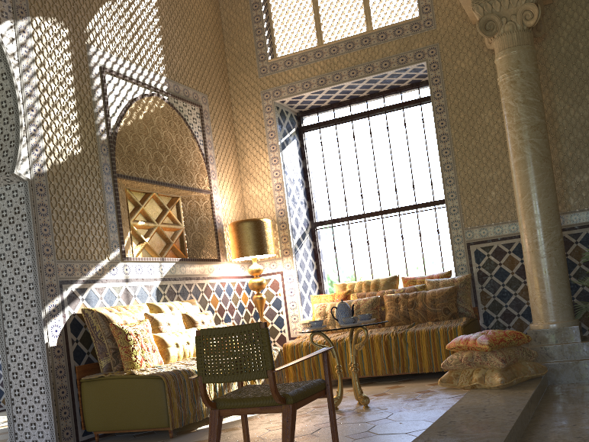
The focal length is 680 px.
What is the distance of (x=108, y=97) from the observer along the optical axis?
31.3ft

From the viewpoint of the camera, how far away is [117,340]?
7.88 m

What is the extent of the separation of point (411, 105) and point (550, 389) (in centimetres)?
584

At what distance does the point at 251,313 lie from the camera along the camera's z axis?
1201 cm

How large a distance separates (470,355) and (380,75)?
5346 mm

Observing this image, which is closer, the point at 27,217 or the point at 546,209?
the point at 27,217

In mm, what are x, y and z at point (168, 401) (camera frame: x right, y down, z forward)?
(-1376, 1975, 7358)

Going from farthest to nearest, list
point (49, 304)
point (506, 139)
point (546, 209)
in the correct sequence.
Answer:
point (506, 139) > point (546, 209) > point (49, 304)

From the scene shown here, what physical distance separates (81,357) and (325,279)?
589 centimetres

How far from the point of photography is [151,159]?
33.3ft

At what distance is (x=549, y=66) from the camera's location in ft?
33.8

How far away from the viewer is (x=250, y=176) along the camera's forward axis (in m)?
12.4

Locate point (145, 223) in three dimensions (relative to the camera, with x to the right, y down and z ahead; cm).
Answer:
(-221, 4, 1016)

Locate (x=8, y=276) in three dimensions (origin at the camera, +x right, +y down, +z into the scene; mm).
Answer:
(-3309, 653, 7972)

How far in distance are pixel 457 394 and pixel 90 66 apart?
20.9 ft

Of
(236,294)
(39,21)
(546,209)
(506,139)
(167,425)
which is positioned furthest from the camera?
(236,294)

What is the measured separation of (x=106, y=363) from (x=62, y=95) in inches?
133

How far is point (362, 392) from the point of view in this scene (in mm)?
7821

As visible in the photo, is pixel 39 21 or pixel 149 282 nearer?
pixel 39 21

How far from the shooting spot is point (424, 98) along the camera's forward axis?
12.1m

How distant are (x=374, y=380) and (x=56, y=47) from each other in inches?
252

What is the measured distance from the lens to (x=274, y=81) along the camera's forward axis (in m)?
12.3
